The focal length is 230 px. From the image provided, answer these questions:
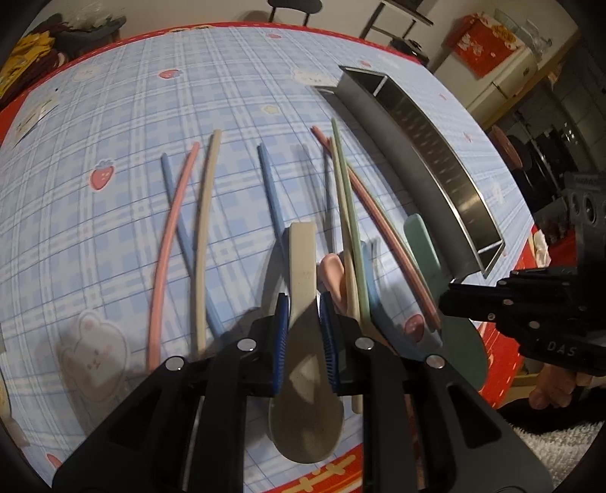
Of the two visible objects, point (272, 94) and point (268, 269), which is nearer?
point (268, 269)

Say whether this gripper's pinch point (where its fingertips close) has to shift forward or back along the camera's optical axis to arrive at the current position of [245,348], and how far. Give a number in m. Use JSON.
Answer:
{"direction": "back", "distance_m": 0.054}

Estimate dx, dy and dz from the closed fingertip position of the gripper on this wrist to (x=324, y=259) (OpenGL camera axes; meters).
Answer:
(0.014, 0.024, -0.021)

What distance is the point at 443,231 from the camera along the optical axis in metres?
0.20

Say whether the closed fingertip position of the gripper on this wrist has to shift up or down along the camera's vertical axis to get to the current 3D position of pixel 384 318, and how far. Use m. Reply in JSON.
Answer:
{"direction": "down", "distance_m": 0.021}

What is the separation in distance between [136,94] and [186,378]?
278 millimetres

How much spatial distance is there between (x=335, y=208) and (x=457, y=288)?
0.373 ft

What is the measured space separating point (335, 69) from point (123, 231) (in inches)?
14.29

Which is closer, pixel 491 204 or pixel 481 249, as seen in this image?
pixel 481 249

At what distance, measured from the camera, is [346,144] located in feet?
0.73

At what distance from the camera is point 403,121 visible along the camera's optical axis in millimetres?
273

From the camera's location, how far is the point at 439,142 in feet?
0.80

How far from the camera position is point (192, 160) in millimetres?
160

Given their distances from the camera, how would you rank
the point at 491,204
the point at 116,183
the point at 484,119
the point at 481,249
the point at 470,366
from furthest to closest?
the point at 484,119 → the point at 491,204 → the point at 481,249 → the point at 116,183 → the point at 470,366

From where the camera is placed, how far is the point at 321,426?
0.09m

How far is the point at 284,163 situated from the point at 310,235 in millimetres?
78

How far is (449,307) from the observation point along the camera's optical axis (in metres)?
0.13

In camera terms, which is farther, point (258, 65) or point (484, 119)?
point (484, 119)

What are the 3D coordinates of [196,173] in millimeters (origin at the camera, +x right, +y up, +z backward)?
(-82, 54, -161)

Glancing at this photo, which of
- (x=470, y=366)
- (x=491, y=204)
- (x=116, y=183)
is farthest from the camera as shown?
(x=491, y=204)

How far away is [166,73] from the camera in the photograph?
0.19m

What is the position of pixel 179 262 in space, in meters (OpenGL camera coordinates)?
(-0.080, -0.012, -0.136)

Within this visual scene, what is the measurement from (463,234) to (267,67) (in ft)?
1.00

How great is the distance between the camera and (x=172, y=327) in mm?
121

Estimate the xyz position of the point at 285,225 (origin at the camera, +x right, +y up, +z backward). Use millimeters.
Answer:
(-13, 13, -169)

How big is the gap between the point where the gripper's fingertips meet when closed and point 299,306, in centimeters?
0.6
